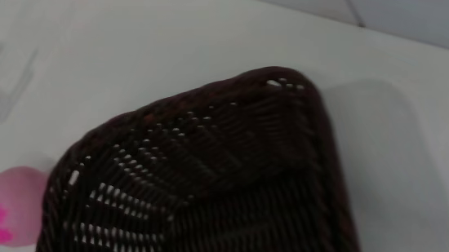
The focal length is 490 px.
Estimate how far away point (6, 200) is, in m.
0.410
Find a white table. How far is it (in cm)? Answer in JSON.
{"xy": [164, 46], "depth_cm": 49.7}
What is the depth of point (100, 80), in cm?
51.5
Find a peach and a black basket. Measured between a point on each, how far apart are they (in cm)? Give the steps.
Peach: pixel (18, 203), depth ~ 41.4 cm
Black basket: pixel (205, 192), depth ~ 40.1 cm
Offset in the image plane ~ 15.7 cm
Depth offset = 41.4 - 40.1 = 1.3 cm
Straight-line distance = sqrt(offset in the image plane**2 + depth offset**2) = sqrt(15.7**2 + 1.3**2) = 15.8 cm
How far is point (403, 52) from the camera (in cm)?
38.7
